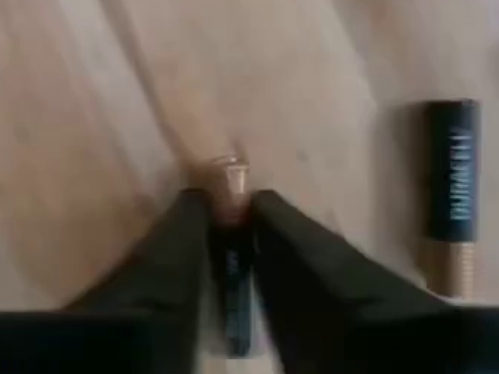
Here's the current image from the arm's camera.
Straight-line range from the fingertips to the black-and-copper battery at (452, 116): 5 cm.
